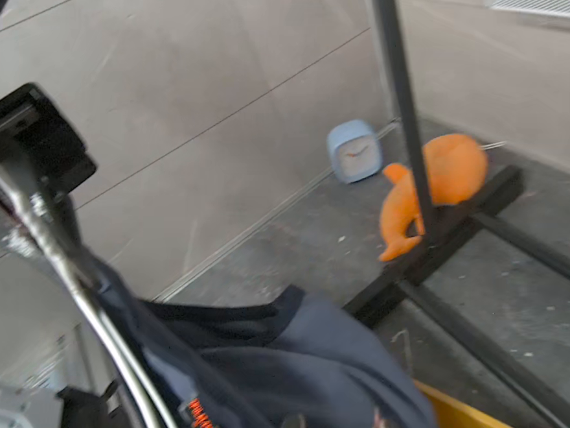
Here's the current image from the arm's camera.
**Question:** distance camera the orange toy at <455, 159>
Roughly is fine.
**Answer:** 0.68 m.

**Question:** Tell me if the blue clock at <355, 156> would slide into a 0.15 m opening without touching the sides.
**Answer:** Yep.

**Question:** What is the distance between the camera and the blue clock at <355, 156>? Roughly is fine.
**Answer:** 0.80 m.

